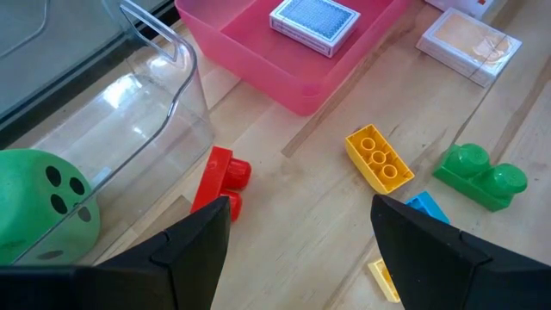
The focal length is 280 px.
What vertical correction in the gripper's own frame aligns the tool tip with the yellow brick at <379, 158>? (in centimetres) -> Down: 3.5 centimetres
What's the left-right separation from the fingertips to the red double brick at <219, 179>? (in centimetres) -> Left: 6.2 centimetres
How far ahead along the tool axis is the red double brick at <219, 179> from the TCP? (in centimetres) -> Roughly 12.5 centimetres
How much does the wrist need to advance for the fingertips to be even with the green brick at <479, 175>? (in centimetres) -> Roughly 13.0 centimetres
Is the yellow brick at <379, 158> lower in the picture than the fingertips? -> No
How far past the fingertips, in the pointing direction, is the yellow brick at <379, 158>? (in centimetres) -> Roughly 15.0 centimetres
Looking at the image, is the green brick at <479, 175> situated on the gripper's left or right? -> Right
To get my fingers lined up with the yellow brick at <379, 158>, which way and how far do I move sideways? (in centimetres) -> Right: 8.5 centimetres
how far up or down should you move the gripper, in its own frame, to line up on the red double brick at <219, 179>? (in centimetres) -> Down: 4.6 centimetres
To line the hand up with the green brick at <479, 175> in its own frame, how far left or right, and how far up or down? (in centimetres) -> Right: 16.9 centimetres, then down: 4.3 centimetres
